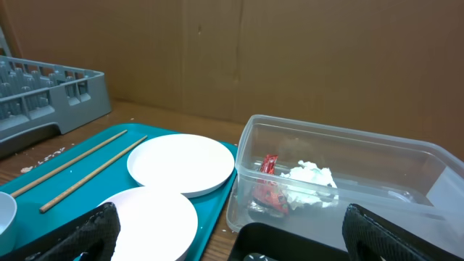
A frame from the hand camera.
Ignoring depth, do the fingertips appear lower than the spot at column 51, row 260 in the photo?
no

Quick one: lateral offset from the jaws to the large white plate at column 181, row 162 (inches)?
left by 3.6 in

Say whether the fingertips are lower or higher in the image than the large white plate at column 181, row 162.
lower

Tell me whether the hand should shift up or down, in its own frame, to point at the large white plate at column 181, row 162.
down

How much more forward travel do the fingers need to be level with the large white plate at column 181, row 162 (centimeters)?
29.9 cm

